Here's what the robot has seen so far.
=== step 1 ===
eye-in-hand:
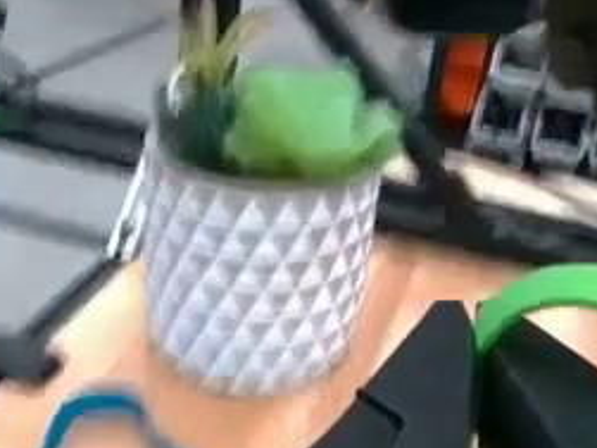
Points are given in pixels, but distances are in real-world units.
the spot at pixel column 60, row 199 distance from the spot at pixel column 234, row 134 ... 2.062 meters
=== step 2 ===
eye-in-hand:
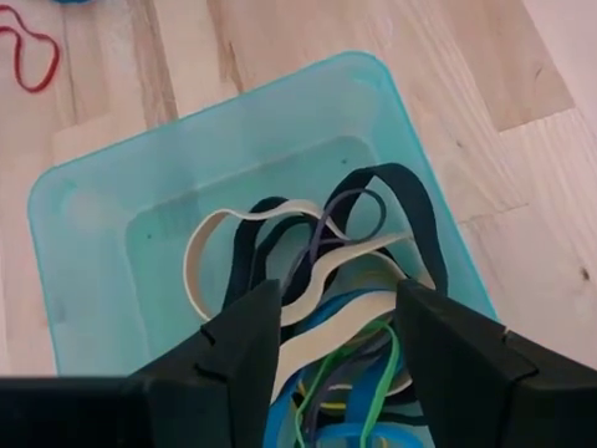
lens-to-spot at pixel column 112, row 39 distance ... 0.291 meters
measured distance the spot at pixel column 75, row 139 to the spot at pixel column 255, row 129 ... 0.141 meters
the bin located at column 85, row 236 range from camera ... 0.259 meters
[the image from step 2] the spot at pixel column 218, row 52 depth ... 0.276 meters
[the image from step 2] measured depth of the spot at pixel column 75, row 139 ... 0.276 meters
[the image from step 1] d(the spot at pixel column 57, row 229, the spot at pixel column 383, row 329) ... 1.835 meters
